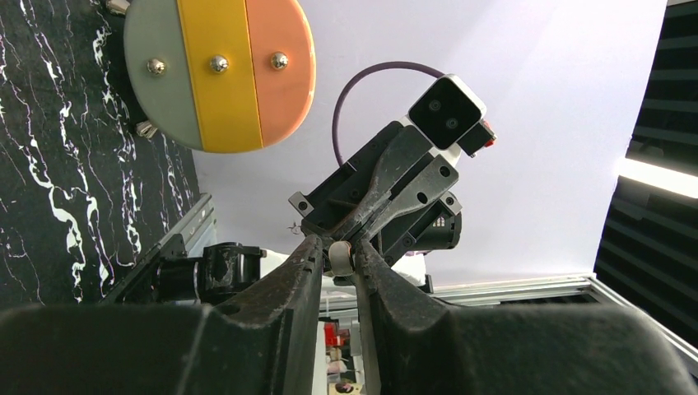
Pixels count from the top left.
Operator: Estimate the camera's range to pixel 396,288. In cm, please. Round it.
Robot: 9 centimetres
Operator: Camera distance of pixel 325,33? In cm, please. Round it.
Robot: 68 centimetres
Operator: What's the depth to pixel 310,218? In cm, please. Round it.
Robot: 22 centimetres
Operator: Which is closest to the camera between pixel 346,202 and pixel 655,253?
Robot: pixel 346,202
